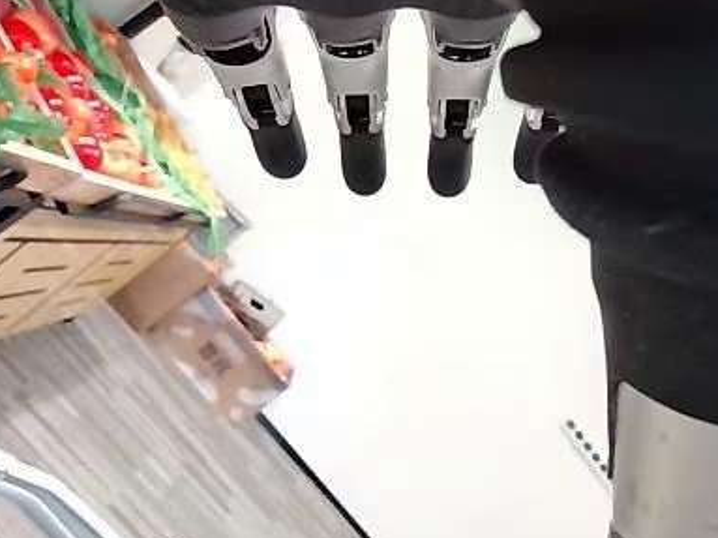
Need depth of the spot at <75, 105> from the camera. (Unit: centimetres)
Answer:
98.0 cm
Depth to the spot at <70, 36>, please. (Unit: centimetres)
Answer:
106.6 cm
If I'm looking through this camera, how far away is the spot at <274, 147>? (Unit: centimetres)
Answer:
17.4 cm
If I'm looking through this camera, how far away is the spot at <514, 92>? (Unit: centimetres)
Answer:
7.5 cm
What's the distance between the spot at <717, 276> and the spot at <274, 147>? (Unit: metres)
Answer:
0.132 m
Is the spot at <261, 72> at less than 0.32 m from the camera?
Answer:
yes
